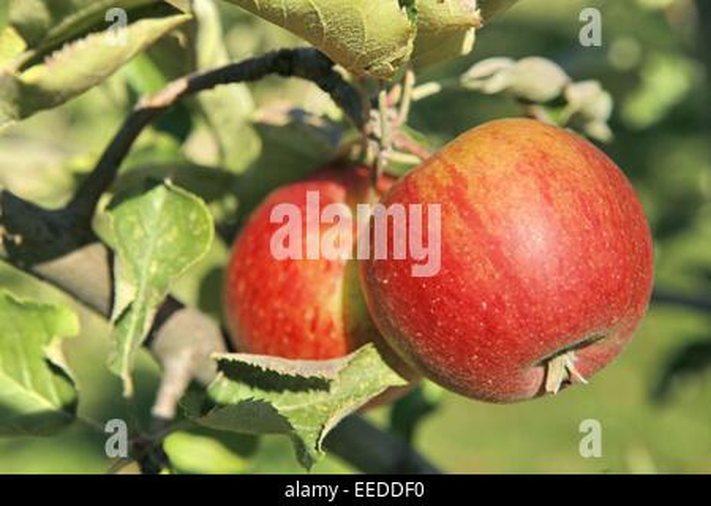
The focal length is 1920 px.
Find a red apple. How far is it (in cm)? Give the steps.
Pixel: (515, 264)
Edges: (436, 381), (598, 151)
Span in the image = √((598 - 436)² + (381 - 151)²) = 281 px
Physical span ≈ 7.0 cm
Distance from the camera = focal length × physical span / span in the image = 1920 × 7.0 / 281 = 47.8 cm
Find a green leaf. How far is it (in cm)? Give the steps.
Pixel: (291, 396)
Edges: (187, 408), (405, 381)
Span in the image = √((405 - 187)² + (408 - 381)²) = 220 px
Physical span ≈ 5.7 cm
Distance from the camera = focal length × physical span / span in the image = 1920 × 5.7 / 220 = 49.7 cm
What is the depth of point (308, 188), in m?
0.549
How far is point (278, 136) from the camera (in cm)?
57.0
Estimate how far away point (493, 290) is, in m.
0.473
